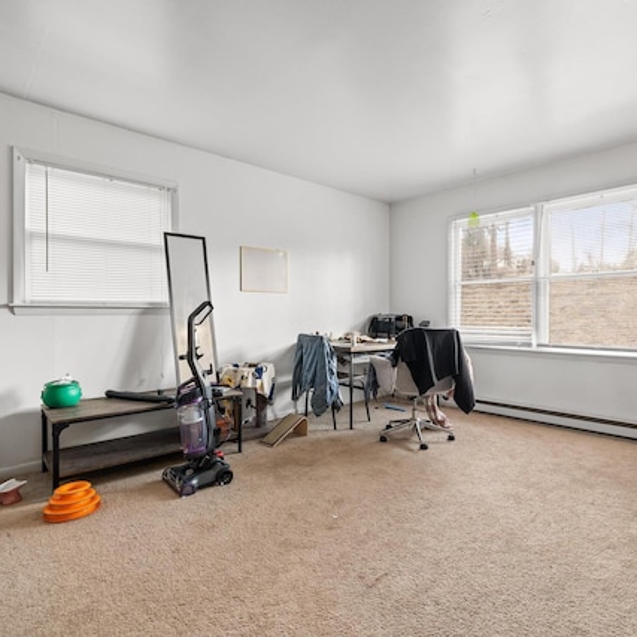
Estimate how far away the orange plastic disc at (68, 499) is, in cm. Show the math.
Opposite edges: (42, 512), (100, 496)
Real size: about 34.1 cm
Size in pixels = sqrt((100 - 42)^2 + (512 - 496)^2) = 60 px
Focal length: about 400 px
Distance = focal length * real size / size in pixels = 400 * 34.1 / 60 = 227.3 cm
